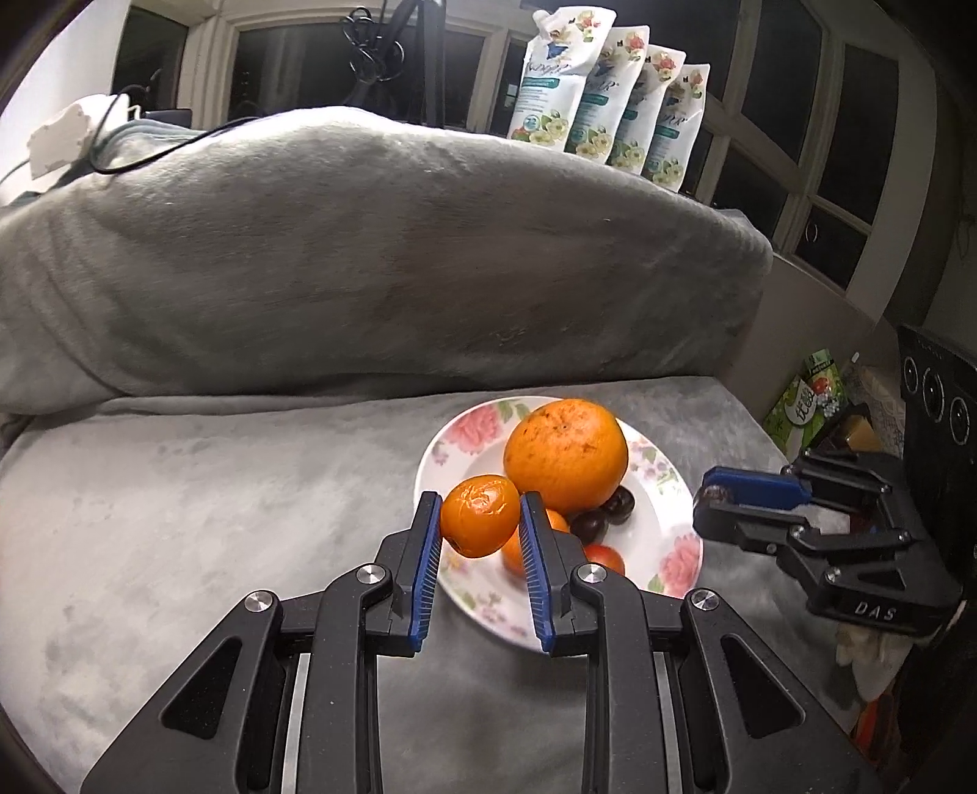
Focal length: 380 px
* **the small orange fruit at x=480, y=511 span across:** 25 millimetres.
* **distance from camera to the thick grey cushion at x=344, y=252:** 198 millimetres.
* **closer one (the floral plate at x=659, y=547, the small orange fruit at x=480, y=511):** The small orange fruit.
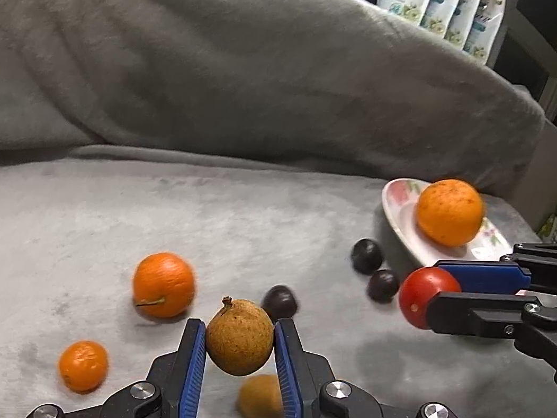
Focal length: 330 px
* **the brown fruit at x=239, y=333 span across:** 24 millimetres.
* **distance from camera to the plate at x=489, y=245:** 284 millimetres.
* **closer one (the smooth large orange at x=451, y=209, the brown fruit at x=239, y=333):** The brown fruit.
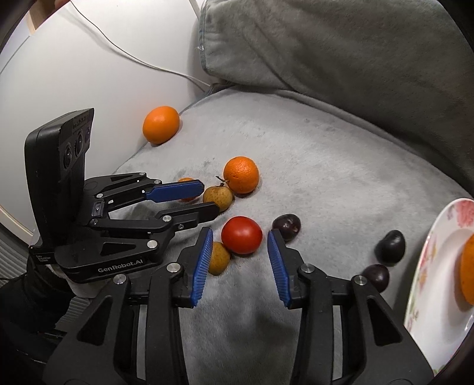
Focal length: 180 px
* **the glossy red tomato at x=240, y=235 span across:** 32 millimetres.
* **distance from camera to the glossy red tomato at x=240, y=235:** 135 millimetres.
* **closer one (the tan fruit at x=219, y=257, the large orange at x=162, y=122):** The tan fruit.
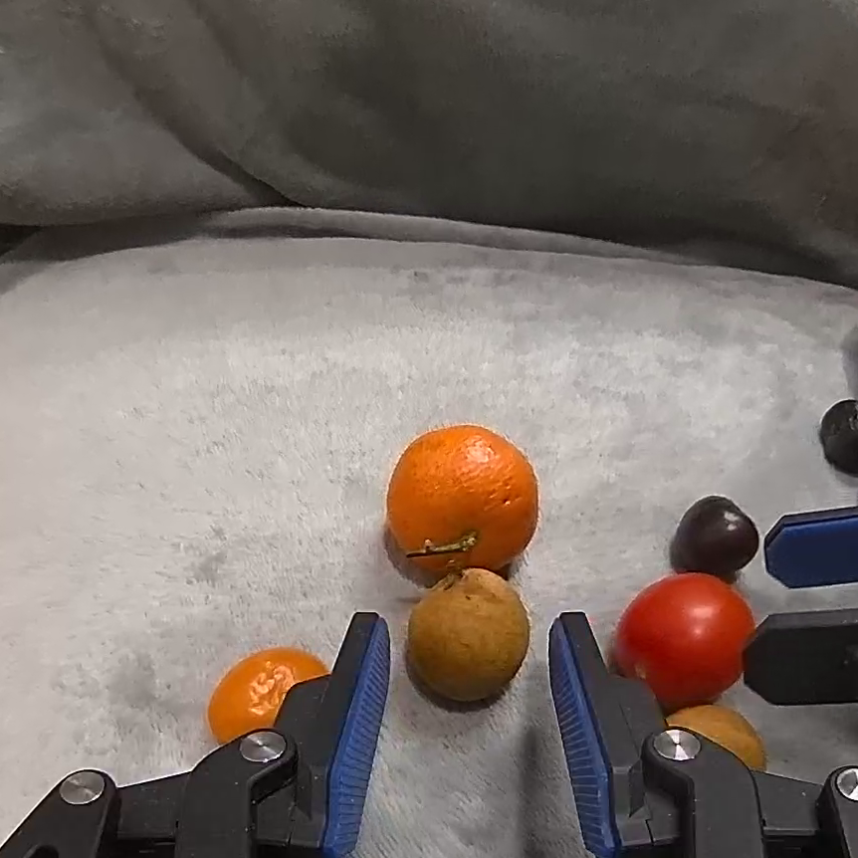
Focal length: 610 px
* **distance from camera to the smooth large orange at x=462, y=491:** 135 millimetres.
